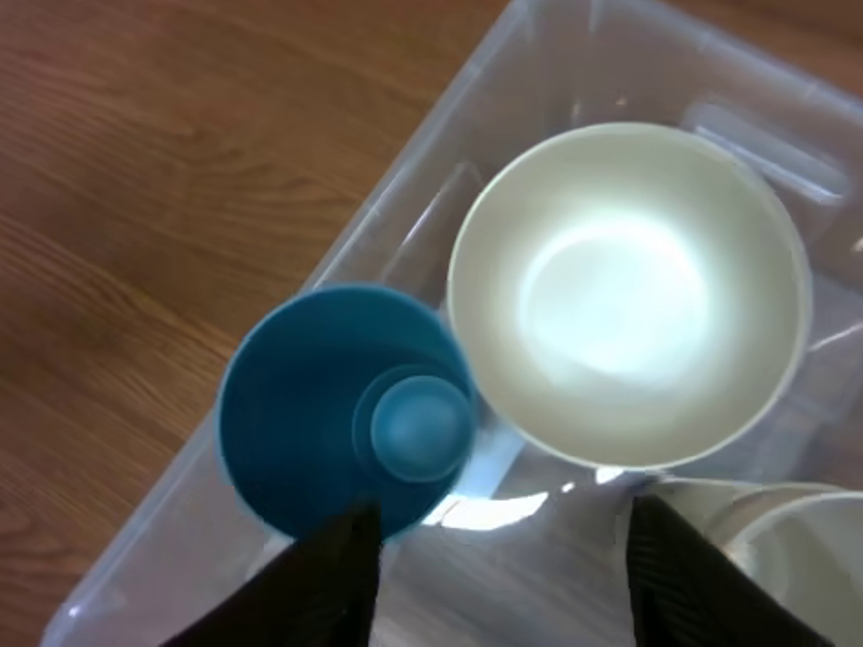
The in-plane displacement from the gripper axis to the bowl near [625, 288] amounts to 3.0 in right and 2.3 in down.
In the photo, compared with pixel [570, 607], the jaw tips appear higher.
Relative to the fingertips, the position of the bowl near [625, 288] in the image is higher.
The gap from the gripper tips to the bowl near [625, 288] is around 10.6 in.
